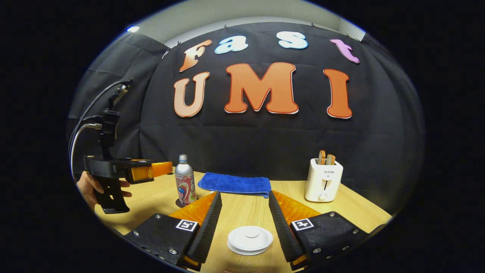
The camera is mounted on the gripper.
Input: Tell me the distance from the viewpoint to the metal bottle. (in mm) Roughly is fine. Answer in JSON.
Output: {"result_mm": 320}
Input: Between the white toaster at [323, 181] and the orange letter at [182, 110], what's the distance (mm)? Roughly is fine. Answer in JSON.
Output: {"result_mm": 834}
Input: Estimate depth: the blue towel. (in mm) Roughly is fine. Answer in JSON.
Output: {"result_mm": 509}
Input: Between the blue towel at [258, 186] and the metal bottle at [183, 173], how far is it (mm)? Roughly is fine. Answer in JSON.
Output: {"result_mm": 336}
